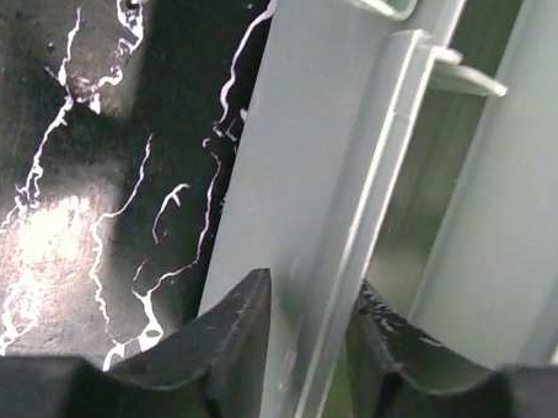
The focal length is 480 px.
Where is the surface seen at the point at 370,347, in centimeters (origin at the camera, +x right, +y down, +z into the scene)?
(1.7, 2.5, 8.6)

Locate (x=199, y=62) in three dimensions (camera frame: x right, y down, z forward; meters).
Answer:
(-0.031, -0.057, 0.190)

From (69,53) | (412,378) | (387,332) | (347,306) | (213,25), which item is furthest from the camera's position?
(213,25)

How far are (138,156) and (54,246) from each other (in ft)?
0.15

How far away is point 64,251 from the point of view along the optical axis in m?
0.19

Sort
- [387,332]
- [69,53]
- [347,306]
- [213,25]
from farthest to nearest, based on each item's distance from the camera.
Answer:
[213,25]
[69,53]
[347,306]
[387,332]

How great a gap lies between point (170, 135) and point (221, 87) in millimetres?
29

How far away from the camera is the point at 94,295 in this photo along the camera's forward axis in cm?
19.8

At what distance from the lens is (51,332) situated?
0.636ft

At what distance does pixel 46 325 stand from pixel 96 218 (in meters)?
0.05

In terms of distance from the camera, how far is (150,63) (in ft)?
0.59

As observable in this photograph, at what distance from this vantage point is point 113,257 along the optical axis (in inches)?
7.77

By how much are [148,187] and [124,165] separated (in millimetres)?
13

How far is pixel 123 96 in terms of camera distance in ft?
0.59

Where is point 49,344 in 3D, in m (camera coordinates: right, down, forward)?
(-0.091, 0.054, 0.195)

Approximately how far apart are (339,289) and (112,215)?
10.9 cm

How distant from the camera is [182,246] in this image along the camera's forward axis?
21.2 cm

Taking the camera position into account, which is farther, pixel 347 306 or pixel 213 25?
pixel 213 25

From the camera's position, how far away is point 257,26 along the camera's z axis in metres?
0.20

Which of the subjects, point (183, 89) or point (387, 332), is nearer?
point (387, 332)

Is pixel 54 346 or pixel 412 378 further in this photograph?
pixel 54 346

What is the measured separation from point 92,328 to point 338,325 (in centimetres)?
12.6

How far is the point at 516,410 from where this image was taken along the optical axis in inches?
1.24
